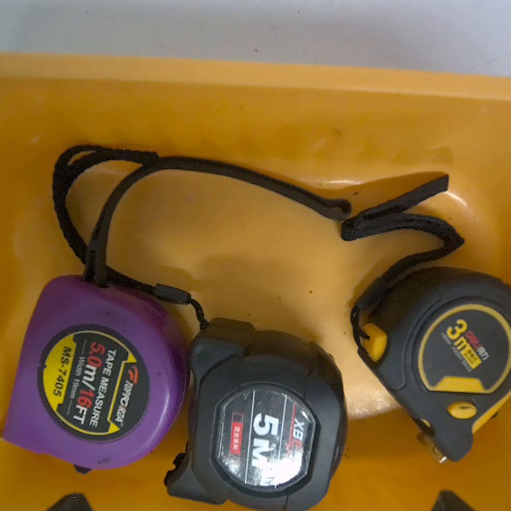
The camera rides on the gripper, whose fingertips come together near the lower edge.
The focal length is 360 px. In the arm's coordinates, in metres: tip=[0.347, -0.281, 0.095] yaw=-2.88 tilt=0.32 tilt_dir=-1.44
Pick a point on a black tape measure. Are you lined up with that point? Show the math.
Black tape measure: pixel (448, 327)
Where the gripper would land: (256, 430)
Error right in the picture: about 0.075 m
Error up in the picture: about 0.037 m
Picture right, in the arm's axes = (cos(yaw), sin(yaw)) = (cos(-2.88), sin(-2.88)) = (-0.966, -0.259)
Picture up, in the arm's axes = (-sin(yaw), cos(yaw)) = (0.259, -0.966)
Move = error right * picture right + error up * picture up = 0.075 * (-0.966, -0.259) + 0.037 * (0.259, -0.966) = (-0.063, -0.055) m
New position = tip + move = (0.347, -0.281) + (-0.063, -0.055) = (0.284, -0.336) m
Length of the move = sqrt((-0.063)^2 + (-0.055)^2) = 0.084 m
Lined up (within 0.02 m)? 0.084 >= 0.02, so no
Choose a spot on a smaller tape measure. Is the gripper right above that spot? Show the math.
Smaller tape measure: pixel (268, 417)
Where the gripper would land: (256, 430)
Error right in the picture: about 0.004 m
Error up in the picture: about 0.005 m
Picture right, in the arm's axes = (cos(yaw), sin(yaw)) = (cos(-2.88), sin(-2.88)) = (-0.966, -0.259)
Picture up, in the arm's axes = (-sin(yaw), cos(yaw)) = (0.259, -0.966)
Move = error right * picture right + error up * picture up = 0.004 * (-0.966, -0.259) + 0.005 * (0.259, -0.966) = (-0.003, -0.006) m
New position = tip + move = (0.347, -0.281) + (-0.003, -0.006) = (0.344, -0.287) m
Length of the move = sqrt((-0.003)^2 + (-0.006)^2) = 0.007 m
Lined up (within 0.02 m)? 0.007 < 0.02, so yes
